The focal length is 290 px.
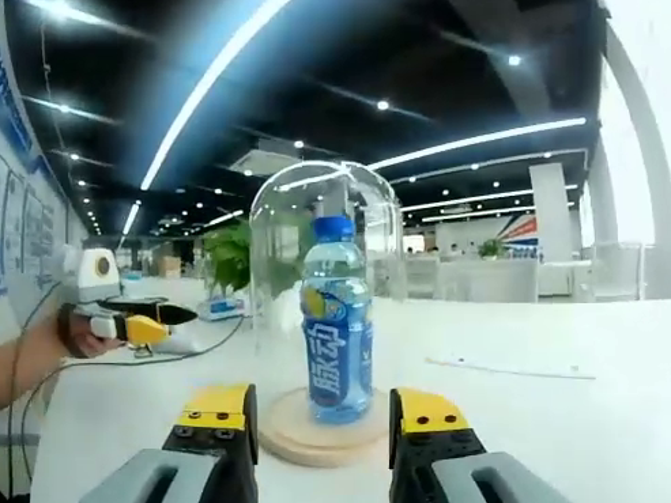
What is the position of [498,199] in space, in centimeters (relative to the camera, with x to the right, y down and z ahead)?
(308.9, -98.1, 476.5)

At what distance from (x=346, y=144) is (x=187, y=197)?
3.17 meters

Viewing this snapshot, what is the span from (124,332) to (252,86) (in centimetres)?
315.3

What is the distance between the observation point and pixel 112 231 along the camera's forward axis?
4.44 metres

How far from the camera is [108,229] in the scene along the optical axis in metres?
4.43

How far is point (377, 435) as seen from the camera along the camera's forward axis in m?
0.23

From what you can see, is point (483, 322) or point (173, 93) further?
point (173, 93)

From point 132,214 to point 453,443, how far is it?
19.993 ft

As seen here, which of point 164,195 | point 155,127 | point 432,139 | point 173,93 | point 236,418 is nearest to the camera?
point 236,418

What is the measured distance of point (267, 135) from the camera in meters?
3.63

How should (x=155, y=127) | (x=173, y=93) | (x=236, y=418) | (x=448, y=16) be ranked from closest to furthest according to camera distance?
(x=236, y=418) → (x=448, y=16) → (x=173, y=93) → (x=155, y=127)

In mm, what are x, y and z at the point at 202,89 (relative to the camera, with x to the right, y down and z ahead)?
(-1265, -1567, 2232)

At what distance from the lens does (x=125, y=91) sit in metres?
2.15

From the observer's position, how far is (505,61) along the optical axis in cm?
212.2

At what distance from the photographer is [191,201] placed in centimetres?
492.9

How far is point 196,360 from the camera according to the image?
0.47 meters

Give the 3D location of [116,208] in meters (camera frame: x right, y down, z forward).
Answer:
(-4.360, -0.859, 4.498)

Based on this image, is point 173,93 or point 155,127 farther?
point 155,127

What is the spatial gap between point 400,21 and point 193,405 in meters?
2.77

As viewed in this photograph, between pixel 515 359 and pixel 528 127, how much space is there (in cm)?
409.5

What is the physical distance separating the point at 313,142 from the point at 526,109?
3011mm

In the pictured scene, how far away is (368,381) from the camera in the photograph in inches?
10.53

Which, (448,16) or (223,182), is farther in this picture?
(223,182)
